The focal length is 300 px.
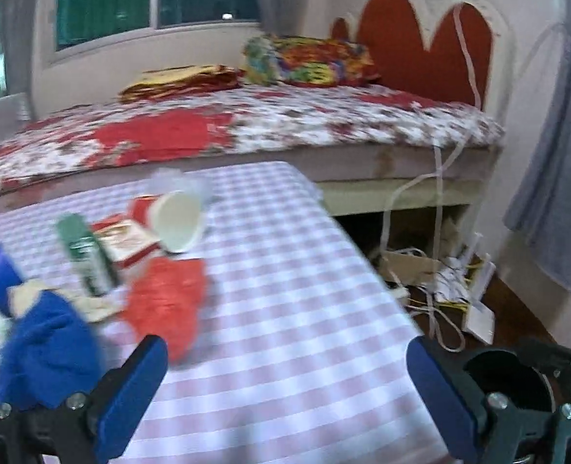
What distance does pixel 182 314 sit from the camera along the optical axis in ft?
0.651

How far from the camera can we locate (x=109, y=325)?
0.749ft

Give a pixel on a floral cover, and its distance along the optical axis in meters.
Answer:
(243, 127), 0.570 meters

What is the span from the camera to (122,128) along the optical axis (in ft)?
1.807

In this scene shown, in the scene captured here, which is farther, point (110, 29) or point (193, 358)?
point (110, 29)

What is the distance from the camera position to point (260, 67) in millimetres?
1347

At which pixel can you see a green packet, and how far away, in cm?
(85, 258), 23.6 cm

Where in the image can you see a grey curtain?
(565,141)

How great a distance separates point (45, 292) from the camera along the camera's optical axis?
0.195 meters

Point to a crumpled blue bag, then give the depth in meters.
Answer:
[44,356], 0.146 meters

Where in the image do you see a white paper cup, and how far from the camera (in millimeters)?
(175, 219), 307 millimeters

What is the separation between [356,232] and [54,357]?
39.16 inches

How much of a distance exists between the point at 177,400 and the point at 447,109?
3.126 feet

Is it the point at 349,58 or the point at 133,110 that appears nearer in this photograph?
the point at 133,110

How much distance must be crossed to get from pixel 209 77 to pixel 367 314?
3.670ft

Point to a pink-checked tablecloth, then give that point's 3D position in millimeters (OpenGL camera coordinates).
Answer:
(292, 322), at (6, -74, -238)

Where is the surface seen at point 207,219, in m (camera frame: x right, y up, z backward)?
(-0.102, 0.017, -0.381)

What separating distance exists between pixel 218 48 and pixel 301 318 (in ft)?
6.988

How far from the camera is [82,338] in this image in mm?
170

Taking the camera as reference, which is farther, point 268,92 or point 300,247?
point 268,92

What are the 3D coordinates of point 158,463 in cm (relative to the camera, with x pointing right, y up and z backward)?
(-8.0, -14.3, -13.1)

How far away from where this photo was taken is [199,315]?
0.799 feet

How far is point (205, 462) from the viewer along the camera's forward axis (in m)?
0.136
